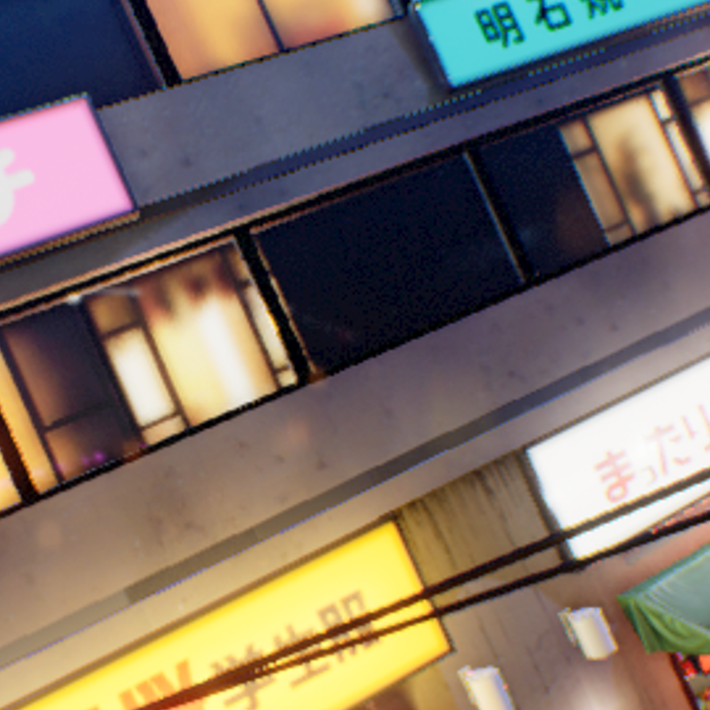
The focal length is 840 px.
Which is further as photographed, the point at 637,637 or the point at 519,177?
the point at 519,177

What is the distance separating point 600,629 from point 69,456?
5.26m

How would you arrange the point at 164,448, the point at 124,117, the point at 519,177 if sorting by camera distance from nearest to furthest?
the point at 164,448, the point at 124,117, the point at 519,177

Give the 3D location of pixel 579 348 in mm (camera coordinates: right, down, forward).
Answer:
(2169, -7, 9120)

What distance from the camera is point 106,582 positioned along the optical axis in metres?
6.56

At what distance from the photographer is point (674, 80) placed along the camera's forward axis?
11.4m

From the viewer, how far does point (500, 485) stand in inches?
343

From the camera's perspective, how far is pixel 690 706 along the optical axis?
9174mm

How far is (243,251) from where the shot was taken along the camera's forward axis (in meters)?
7.90

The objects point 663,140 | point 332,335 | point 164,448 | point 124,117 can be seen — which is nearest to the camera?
point 164,448

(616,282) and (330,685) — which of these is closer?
(330,685)

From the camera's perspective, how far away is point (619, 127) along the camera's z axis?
1086cm

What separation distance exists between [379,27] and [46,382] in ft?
15.9

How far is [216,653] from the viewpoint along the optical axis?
6.94m

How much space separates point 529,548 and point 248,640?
4725 millimetres

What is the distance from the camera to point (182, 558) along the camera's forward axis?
22.6ft

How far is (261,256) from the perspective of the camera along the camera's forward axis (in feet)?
28.0

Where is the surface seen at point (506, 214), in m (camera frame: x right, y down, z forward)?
(1.44, -1.38, 9.25)

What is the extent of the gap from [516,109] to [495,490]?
155 inches

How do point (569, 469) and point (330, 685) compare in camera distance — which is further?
point (569, 469)

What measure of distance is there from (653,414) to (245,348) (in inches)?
172

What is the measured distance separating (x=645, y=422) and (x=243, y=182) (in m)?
4.85

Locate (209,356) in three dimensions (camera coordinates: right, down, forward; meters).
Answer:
(-1.45, 0.03, 8.05)
